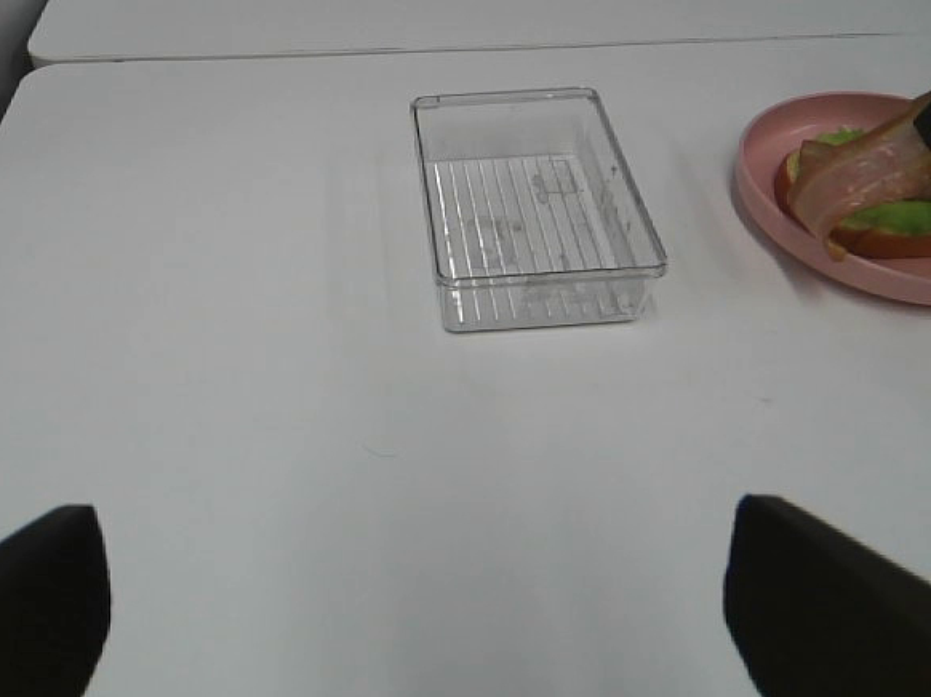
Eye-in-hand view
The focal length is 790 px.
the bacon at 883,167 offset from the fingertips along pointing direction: 351 millimetres
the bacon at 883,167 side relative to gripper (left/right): right
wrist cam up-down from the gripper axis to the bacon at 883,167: 9 millimetres up
